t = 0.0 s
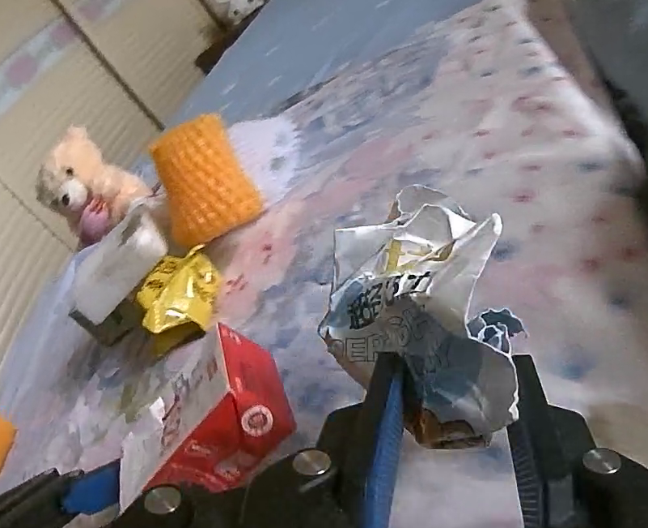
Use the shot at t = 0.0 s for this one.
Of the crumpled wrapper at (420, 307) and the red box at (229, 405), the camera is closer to the crumpled wrapper.
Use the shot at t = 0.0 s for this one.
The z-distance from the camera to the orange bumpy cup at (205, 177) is 12.2 inches.
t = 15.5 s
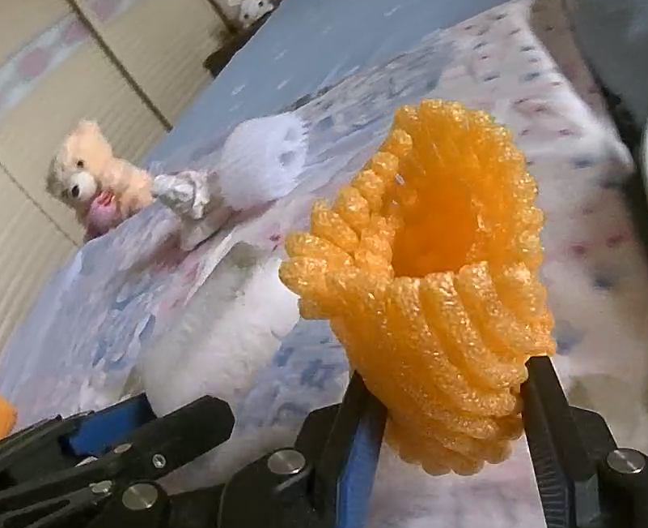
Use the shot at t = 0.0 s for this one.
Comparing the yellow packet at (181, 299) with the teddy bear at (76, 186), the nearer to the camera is the yellow packet.
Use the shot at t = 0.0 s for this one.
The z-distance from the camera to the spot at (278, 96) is 34.1 inches.
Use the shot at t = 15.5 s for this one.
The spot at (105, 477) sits 5.3 inches from the camera.
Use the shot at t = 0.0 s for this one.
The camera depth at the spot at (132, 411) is 12.8 inches.
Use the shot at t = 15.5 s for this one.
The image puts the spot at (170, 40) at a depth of 89.3 inches.
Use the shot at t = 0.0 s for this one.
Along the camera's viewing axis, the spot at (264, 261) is 12.8 inches out.
